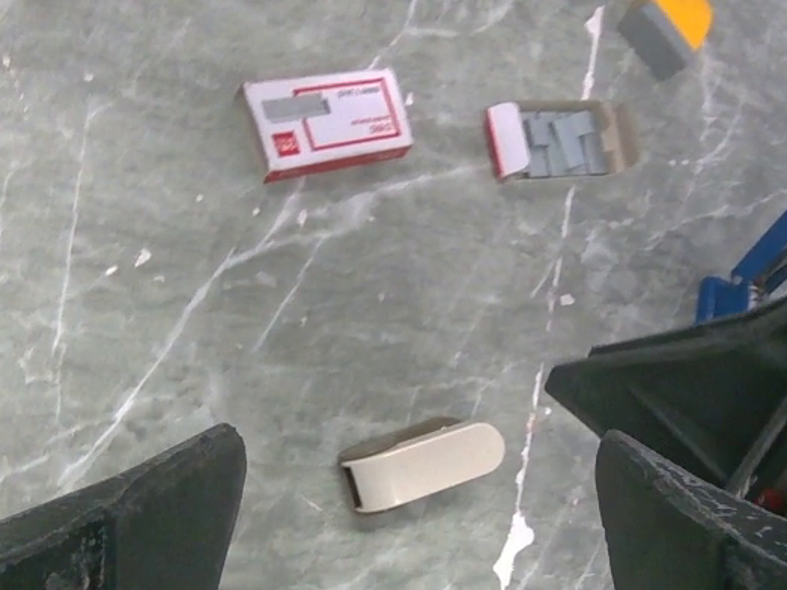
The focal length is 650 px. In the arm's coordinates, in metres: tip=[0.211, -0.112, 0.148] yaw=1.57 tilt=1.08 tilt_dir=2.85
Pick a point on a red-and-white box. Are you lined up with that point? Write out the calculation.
Red-and-white box: at (331, 124)
Going straight down, the gripper lands at: (270, 441)
Gap right in the picture ~ 0.016 m
Gap up in the picture ~ 0.135 m
Picture right, in the arm's axes = (cos(yaw), sin(yaw)) = (cos(1.57), sin(1.57)) = (0.001, 1.000)
Picture up, in the arm's axes = (-sin(yaw), cos(yaw)) = (-1.000, 0.001)
Move = gap right * picture right + gap up * picture up = 0.016 * (0.001, 1.000) + 0.135 * (-1.000, 0.001) = (-0.135, 0.016) m
Target = tip + move = (0.211, -0.112) + (-0.135, 0.016) = (0.076, -0.096) m
Distance to move = sqrt((-0.135)**2 + 0.016**2) = 0.136 m
Lined up (within 0.02 m)? 0.136 >= 0.02, so no
